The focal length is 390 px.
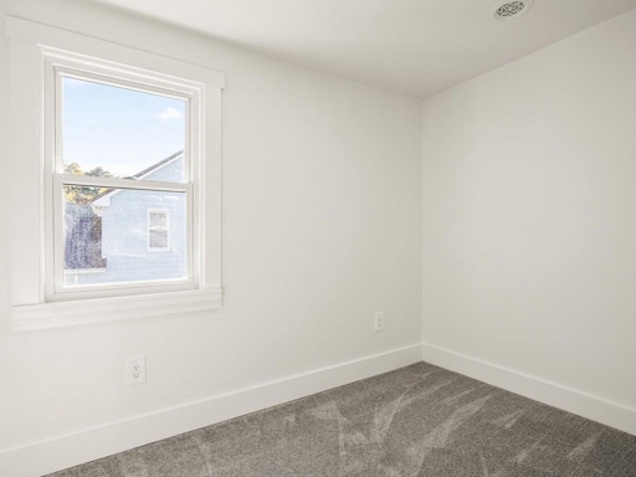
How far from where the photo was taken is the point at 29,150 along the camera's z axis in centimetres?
189

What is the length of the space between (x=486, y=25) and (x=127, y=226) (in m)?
2.31

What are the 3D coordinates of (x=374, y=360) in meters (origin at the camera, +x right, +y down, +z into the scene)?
(0.45, 0.97, 3.09)

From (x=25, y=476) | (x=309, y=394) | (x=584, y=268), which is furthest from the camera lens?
(x=309, y=394)

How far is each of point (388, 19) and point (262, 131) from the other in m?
1.00

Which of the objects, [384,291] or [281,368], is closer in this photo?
[281,368]

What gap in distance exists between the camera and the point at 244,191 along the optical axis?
2.51m

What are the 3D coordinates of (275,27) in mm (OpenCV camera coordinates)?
(-240, -1196, 2248)

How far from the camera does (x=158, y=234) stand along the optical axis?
230cm

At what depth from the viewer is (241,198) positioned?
98.6 inches

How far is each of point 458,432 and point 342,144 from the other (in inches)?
80.7

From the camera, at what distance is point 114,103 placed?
2.19 m

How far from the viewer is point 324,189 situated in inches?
113

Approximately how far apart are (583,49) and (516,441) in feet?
7.53

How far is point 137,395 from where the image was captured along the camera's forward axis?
216 cm

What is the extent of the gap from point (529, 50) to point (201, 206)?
7.62 feet

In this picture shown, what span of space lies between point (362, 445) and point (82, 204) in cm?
193

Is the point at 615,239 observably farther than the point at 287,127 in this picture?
No

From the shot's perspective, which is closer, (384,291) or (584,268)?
(584,268)

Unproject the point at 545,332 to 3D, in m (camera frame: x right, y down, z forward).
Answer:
(1.50, 0.62, 2.51)

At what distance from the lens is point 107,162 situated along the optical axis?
216 cm

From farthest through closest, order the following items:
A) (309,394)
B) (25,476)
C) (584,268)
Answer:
(309,394) → (584,268) → (25,476)

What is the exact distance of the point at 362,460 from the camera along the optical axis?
6.34 feet
